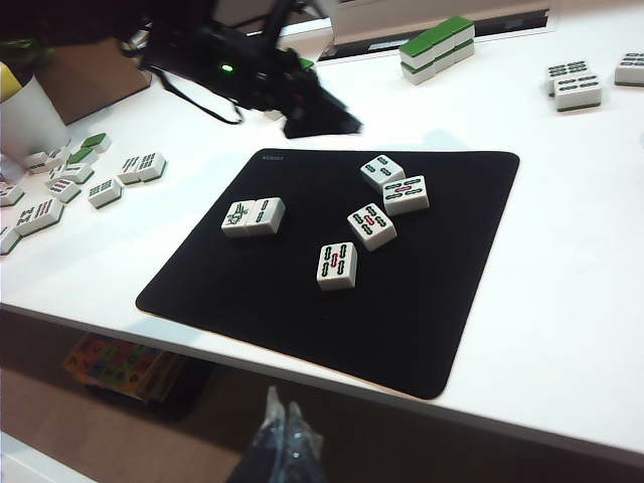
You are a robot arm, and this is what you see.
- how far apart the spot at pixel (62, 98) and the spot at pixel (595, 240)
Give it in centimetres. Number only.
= 107.0
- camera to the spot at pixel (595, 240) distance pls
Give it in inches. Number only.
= 15.3
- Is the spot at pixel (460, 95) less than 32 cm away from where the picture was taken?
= No
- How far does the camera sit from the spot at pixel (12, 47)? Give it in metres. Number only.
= 0.848
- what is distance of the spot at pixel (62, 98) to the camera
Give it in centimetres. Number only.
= 101.4
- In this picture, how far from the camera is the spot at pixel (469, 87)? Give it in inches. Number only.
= 24.0
